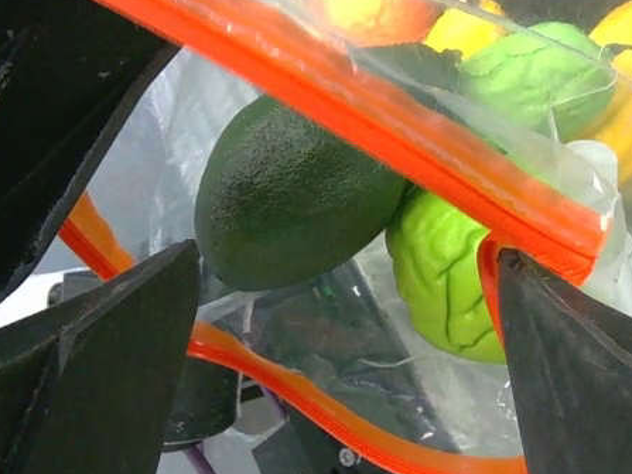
Q: Checking: how far is the green cucumber at <290, 191> from my camera right now in centimeters?
A: 17.1
Q: Give the lateral move that would center the gripper on the green cucumber at <290, 191>. Give it in centimeters.
A: left by 1.6
